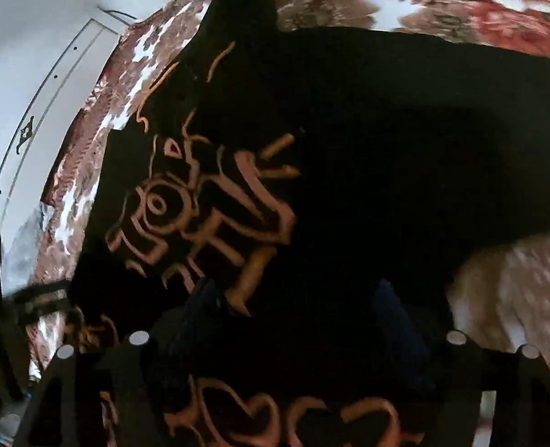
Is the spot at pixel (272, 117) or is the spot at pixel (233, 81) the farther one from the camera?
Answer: The spot at pixel (233, 81) sits farther back.
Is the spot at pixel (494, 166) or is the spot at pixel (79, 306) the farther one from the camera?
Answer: The spot at pixel (79, 306) sits farther back.
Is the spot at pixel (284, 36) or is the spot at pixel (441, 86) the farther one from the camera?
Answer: The spot at pixel (284, 36) sits farther back.
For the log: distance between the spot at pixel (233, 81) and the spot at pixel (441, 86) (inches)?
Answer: 10.6 in or so.
